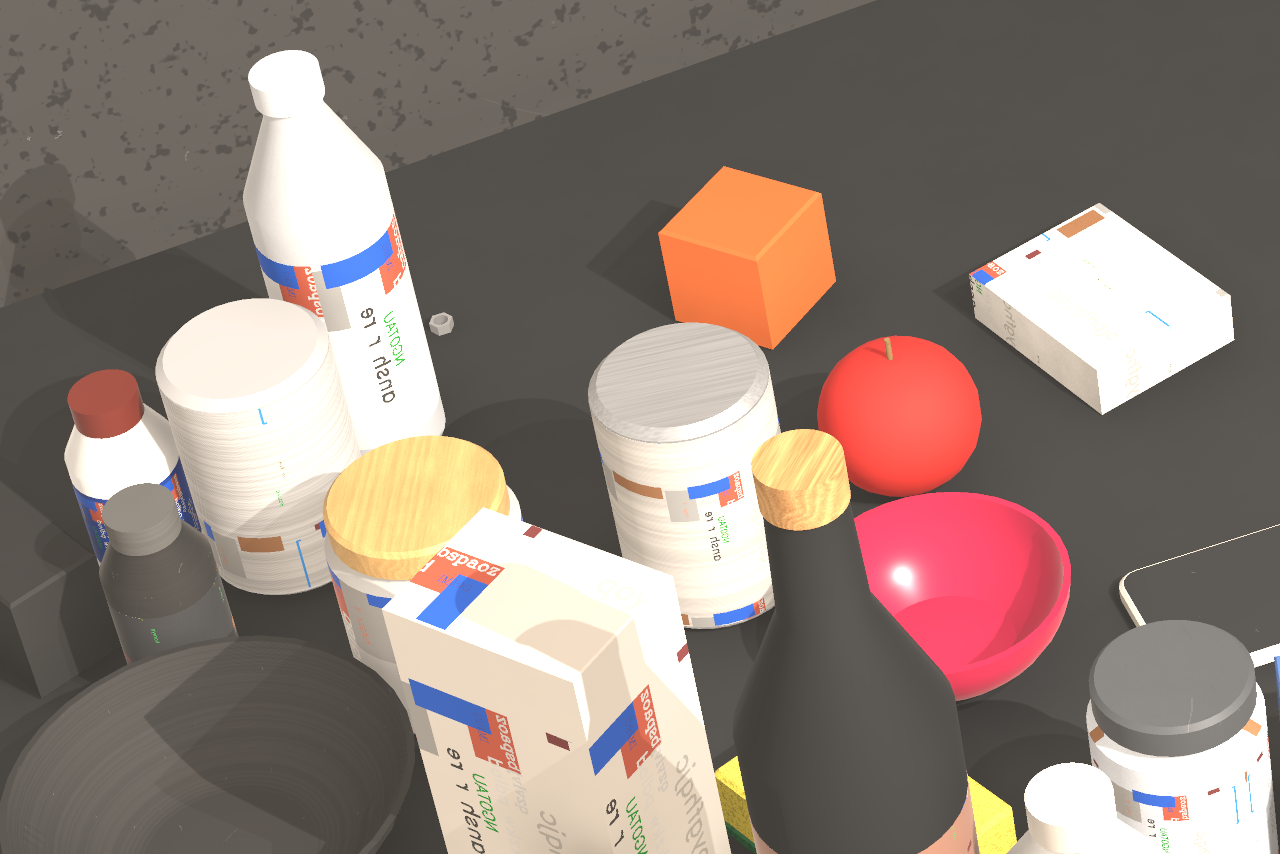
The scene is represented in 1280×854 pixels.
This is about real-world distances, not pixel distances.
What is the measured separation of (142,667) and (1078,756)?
38.1 centimetres

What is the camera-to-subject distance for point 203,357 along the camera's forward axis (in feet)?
5.769

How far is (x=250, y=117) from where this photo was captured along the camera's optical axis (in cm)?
203.1

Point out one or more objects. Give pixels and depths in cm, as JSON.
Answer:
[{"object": "bottle", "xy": [159, 575], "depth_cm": 170.9}]

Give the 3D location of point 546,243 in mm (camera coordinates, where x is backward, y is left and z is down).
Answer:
(-1965, 44, -86)

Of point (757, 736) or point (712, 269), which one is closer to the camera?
point (757, 736)

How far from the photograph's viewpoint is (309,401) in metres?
1.747

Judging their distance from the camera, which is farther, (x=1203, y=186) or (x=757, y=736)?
(x=1203, y=186)

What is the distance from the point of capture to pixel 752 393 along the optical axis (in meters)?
1.685

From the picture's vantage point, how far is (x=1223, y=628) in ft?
5.522

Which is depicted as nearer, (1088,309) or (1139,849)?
(1139,849)

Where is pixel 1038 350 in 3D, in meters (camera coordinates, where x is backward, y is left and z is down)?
(-1.831, -0.173, -0.033)

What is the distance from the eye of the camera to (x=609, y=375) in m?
1.706

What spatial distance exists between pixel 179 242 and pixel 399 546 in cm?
44.2

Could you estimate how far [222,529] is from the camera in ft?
5.851

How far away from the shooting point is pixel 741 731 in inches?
55.74

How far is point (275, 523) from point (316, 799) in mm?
135

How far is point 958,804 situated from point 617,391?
1.072 feet
